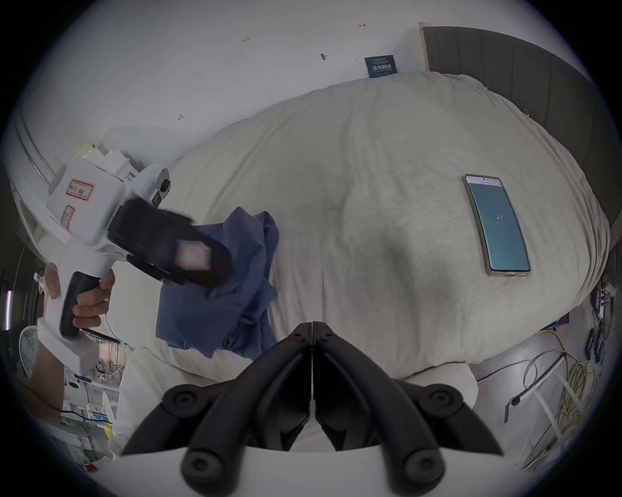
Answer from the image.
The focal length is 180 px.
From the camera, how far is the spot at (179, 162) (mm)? 879 millimeters
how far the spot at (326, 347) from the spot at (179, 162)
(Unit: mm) 1292 millimeters
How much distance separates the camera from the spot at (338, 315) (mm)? 190 millimeters
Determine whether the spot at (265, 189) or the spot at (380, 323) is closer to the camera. the spot at (380, 323)
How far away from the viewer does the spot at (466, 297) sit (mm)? 153 millimeters
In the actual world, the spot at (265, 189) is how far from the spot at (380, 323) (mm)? 305 millimeters
